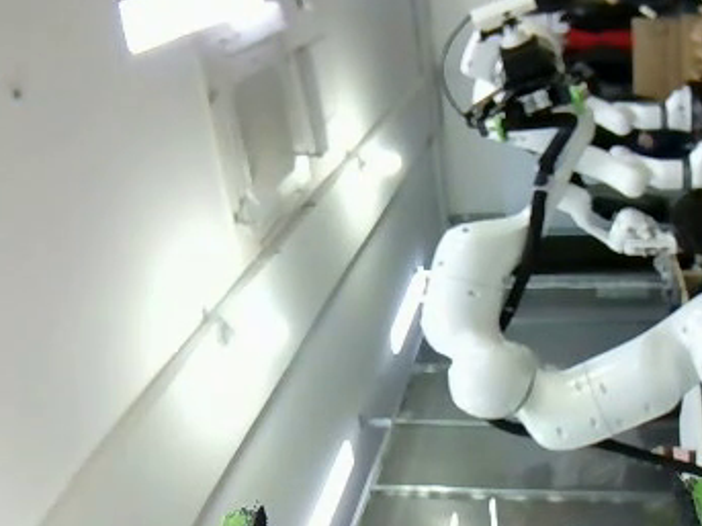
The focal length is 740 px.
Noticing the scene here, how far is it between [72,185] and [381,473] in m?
2.739

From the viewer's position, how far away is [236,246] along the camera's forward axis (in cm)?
333.9

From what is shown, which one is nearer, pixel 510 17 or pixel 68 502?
pixel 510 17

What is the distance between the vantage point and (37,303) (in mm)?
2224

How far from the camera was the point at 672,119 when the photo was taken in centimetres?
343.5

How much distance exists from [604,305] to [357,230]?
8.745 feet

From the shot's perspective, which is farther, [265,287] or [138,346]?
[265,287]

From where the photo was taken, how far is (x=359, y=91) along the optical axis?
4.738m

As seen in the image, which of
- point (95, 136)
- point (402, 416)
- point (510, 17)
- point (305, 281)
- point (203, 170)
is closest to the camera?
point (510, 17)

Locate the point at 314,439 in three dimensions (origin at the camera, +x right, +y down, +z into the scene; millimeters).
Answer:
(-208, 938, 3935)

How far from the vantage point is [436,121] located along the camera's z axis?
6.272m

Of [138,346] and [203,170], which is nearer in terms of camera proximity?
[138,346]

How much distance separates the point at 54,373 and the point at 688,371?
194.8cm

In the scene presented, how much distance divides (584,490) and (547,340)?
1881 mm

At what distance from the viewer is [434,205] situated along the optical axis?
20.177ft

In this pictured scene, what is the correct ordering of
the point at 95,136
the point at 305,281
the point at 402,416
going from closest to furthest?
the point at 95,136, the point at 305,281, the point at 402,416

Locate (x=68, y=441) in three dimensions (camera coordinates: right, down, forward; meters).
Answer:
(-0.938, 0.560, 2.286)

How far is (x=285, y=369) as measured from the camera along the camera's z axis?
3670 mm

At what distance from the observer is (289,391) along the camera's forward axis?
12.217ft

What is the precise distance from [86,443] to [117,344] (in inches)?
14.68

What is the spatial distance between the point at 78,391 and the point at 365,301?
8.299ft

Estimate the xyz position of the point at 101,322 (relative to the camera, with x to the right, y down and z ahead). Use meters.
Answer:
(-0.868, 0.190, 2.487)

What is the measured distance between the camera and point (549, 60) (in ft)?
2.863
